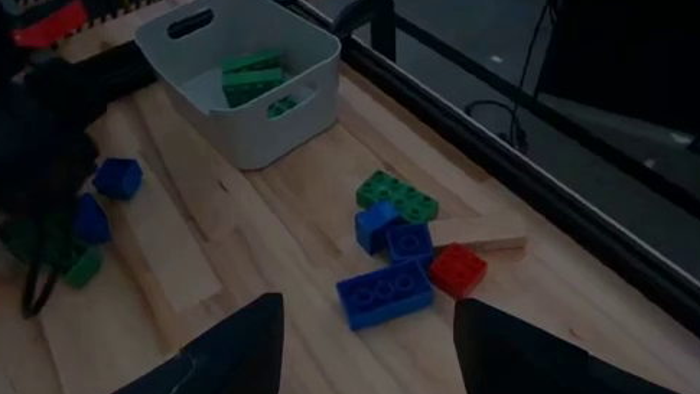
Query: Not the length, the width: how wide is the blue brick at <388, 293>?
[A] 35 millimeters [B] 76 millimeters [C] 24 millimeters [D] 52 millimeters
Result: A
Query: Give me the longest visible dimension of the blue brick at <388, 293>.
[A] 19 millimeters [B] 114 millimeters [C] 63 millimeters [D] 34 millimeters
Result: C
